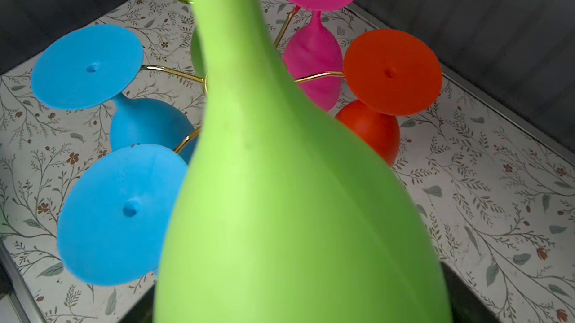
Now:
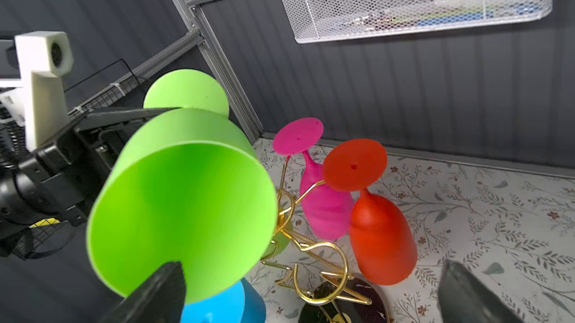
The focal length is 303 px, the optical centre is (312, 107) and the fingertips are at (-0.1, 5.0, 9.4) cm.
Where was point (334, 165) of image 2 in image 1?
[362, 56]
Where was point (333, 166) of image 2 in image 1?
[358, 57]
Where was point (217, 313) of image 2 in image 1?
[151, 201]
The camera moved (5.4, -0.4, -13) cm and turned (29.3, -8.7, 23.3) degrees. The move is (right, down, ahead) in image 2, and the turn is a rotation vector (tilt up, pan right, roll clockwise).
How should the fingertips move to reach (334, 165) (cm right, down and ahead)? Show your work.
Match in image 1: (362, 56)
Lens distortion: small
Without the rotation = (362, 56) rotated by (-29.3, 8.7, -23.3) degrees = (419, 185)
Shift in x = 419 − 334 = 85 px
Pixels from centre = 419 − 312 = 107 px
Depth = (focal length × move right − pixels from centre × move ahead) / shift = (303 × 5.4 − 107 × (-13)) / 85 = (1636.2 − (-1391)) / 85 = 3027.2 / 85 = 35.6 cm
Right of the camera ≈ 2.7 cm
Down from the camera ≈ 6.4 cm
Offset = (right, down, depth) − fingertips = (2.7, 6.4, 35.6) − (-0.1, 5.0, 9.4) = (2.8, 1.4, 26.2) cm
Is that point where the fingertips would close? no
